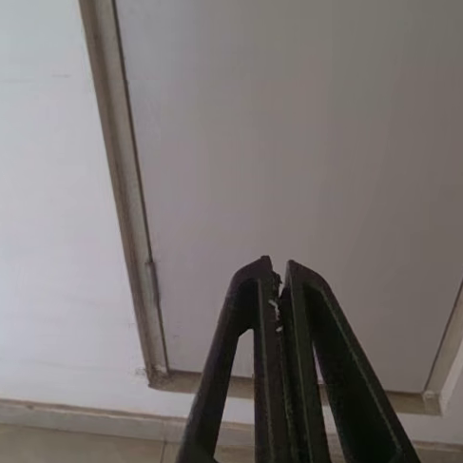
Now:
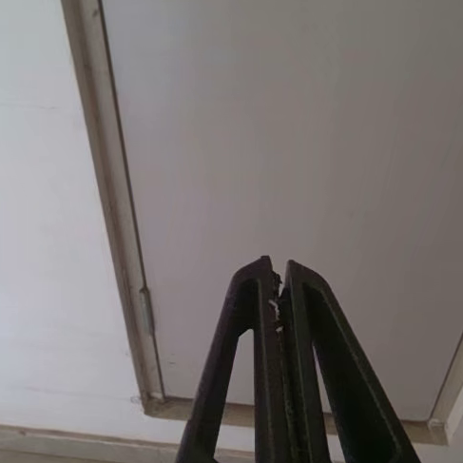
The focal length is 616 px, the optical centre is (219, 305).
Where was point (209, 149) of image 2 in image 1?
[212, 123]
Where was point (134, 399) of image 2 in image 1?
[139, 372]
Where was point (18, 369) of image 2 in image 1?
[28, 343]
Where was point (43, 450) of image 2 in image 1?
[50, 424]
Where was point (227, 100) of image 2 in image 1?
[229, 75]
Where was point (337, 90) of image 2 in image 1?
[333, 65]
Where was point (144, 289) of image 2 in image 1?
[149, 262]
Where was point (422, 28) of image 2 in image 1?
[412, 5]
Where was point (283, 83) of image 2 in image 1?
[282, 58]
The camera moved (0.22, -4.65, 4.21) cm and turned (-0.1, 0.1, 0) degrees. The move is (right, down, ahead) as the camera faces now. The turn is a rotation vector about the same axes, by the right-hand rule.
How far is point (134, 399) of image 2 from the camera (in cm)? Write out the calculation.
Match in image 1: (139, 372)
Lens distortion: small
With the camera's turn undone = (139, 372) rotated by (0.1, -0.1, 0) degrees = (138, 371)
Shift in y = 371 - 399 = -28 px
Pixels from centre = 371 - 305 = 66 px
Depth = (focal length · move down - pixels from centre · move ahead) / shift = (616 · (-4.65) - 66 · 4.21) / (-28) = (-2864.4 - 277.86) / (-28) = -3142.26 / (-28) = 112.2 cm
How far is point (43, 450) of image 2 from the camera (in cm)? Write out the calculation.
Match in image 1: (50, 424)
Lens distortion: small
With the camera's turn undone = (50, 424) rotated by (0.1, -0.1, 0) degrees = (49, 423)
Shift in y = 423 - 450 = -27 px
Pixels from centre = 423 - 305 = 118 px
Depth = (focal length · move down - pixels from centre · move ahead) / shift = (616 · (-4.65) - 118 · 4.21) / (-27) = (-2864.4 - 496.78) / (-27) = -3361.18 / (-27) = 124.5 cm
